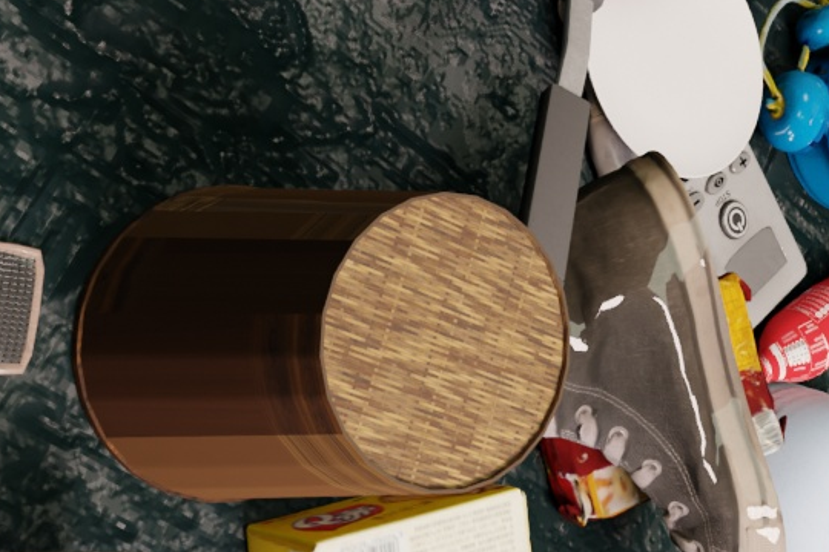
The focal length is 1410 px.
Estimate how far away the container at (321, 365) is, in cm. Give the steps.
Endpoints: (74, 343), (565, 343)
True size ≈ 18.5 cm
Size in the image = 565 - 74 = 491 px
Depth = focal length × true size / size in the image = 1410 × 18.5 / 491 = 53.1 cm
